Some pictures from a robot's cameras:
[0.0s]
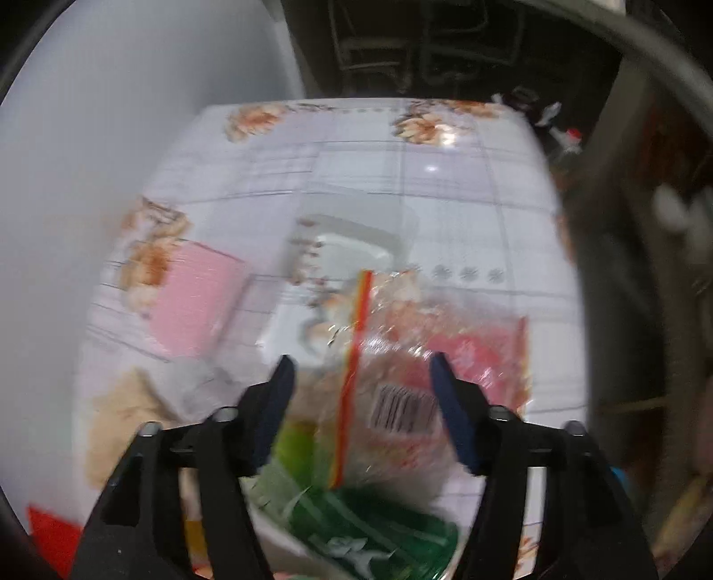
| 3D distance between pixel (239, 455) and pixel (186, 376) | 17.5cm |
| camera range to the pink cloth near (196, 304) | 21.5cm |
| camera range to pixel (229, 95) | 46.5cm |
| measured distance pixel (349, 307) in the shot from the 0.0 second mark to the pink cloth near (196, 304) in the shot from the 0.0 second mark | 14.1cm |
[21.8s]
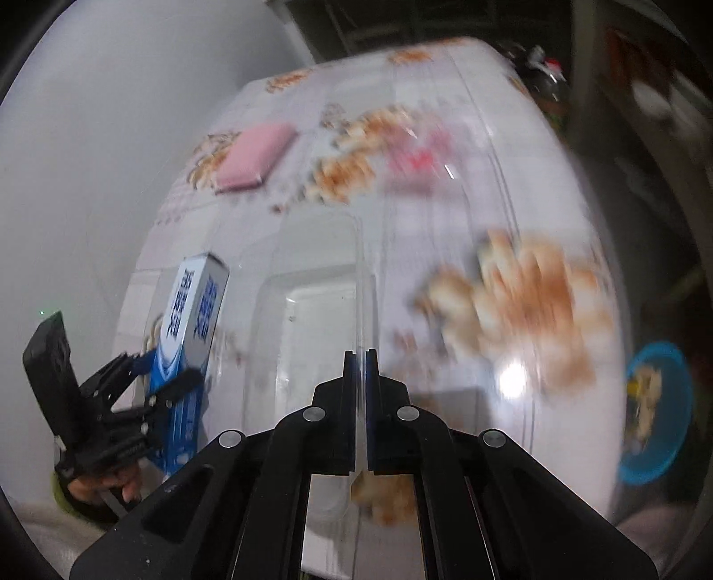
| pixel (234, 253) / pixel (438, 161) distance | 21.5cm |
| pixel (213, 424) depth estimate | 18.8cm |
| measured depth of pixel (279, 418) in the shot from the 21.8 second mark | 17.5cm |
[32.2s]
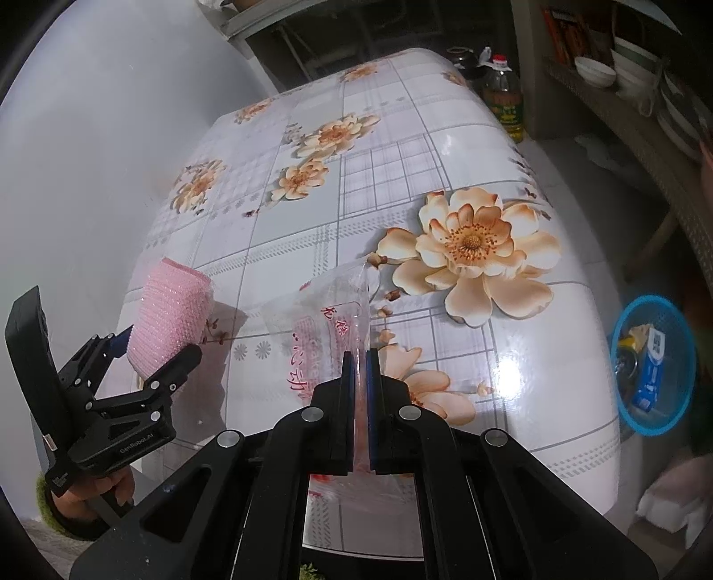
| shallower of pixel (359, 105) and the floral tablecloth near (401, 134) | the floral tablecloth near (401, 134) |
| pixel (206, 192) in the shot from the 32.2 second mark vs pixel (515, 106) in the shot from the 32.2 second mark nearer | pixel (206, 192) in the shot from the 32.2 second mark |
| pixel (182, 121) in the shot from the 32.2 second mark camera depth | 46.9cm |
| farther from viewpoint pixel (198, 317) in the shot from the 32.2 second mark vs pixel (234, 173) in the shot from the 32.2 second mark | pixel (234, 173) in the shot from the 32.2 second mark |
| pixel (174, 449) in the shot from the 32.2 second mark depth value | 18.3cm |
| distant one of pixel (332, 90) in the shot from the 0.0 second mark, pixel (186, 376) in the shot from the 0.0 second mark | pixel (332, 90) in the shot from the 0.0 second mark |
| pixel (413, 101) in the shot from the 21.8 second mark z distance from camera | 27.5cm |
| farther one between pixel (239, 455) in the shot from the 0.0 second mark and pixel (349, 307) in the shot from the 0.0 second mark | pixel (349, 307) in the shot from the 0.0 second mark |
